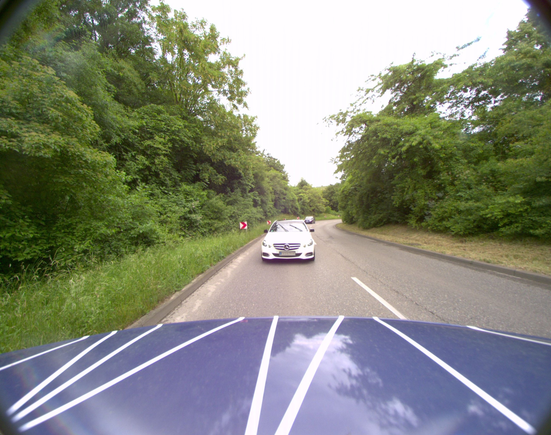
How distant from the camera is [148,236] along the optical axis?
624 cm

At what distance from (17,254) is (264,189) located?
23.2 m

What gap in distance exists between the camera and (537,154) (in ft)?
16.8

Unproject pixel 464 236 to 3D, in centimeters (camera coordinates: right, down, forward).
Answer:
(777, 71, 801)

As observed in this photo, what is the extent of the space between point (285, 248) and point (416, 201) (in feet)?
28.0

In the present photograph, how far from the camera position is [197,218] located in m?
9.98

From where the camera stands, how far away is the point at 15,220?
3265 millimetres

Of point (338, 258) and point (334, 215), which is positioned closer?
point (338, 258)

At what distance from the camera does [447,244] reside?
8.49 metres

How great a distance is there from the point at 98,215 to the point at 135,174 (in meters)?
4.02

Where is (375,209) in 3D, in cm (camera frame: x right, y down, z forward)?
(861, -92, 1688)

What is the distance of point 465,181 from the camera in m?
8.76

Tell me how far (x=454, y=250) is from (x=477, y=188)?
337 centimetres

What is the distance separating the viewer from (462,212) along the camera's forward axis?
28.1 feet

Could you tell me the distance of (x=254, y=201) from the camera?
23106 mm

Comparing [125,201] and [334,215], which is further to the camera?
[334,215]

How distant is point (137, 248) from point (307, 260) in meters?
5.67

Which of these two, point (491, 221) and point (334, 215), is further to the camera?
point (334, 215)

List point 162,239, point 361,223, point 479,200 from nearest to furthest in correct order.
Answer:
point 162,239 < point 479,200 < point 361,223

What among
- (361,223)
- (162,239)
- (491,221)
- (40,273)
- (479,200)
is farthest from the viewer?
(361,223)

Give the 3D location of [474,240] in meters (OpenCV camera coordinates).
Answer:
(7.94, 0.84, 7.77)

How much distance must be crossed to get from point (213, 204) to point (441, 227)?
11.9 metres

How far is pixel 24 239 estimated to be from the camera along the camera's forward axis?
329cm
